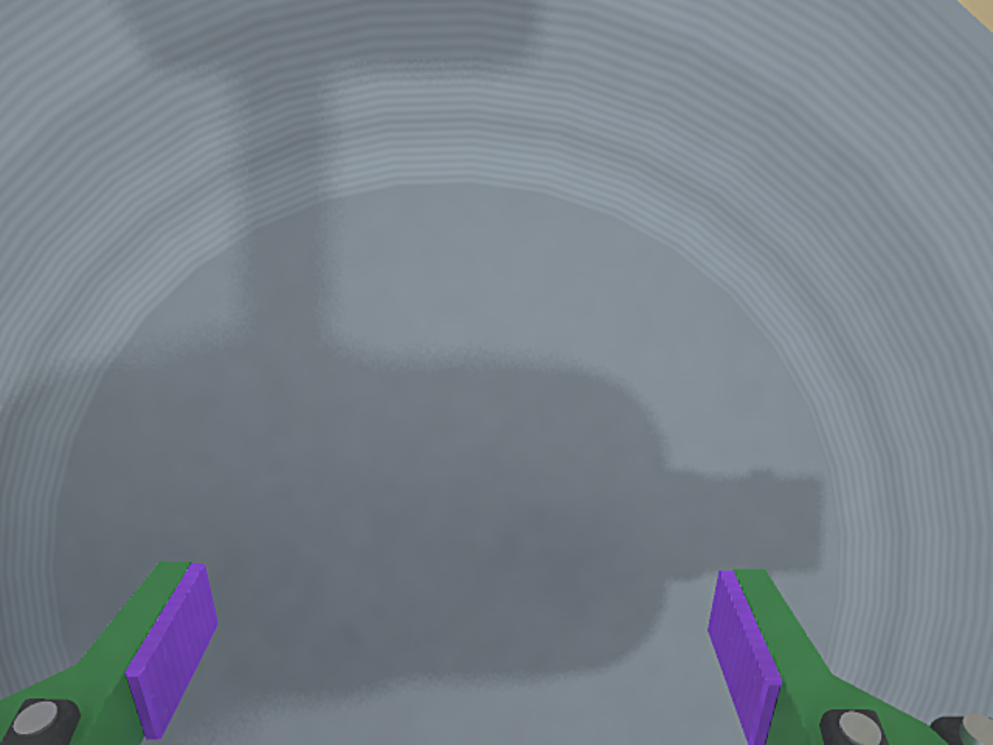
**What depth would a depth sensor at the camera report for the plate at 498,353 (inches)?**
5.0 in.

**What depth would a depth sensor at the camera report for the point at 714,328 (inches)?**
5.0 in.

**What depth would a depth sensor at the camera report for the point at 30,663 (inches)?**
5.2 in.

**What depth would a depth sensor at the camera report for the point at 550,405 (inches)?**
5.1 in.

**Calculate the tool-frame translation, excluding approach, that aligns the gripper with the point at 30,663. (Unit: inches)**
3.3 in to the left / 0.9 in down.

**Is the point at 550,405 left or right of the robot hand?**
Right.

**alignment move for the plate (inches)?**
0.2 in to the right / 1.3 in up.

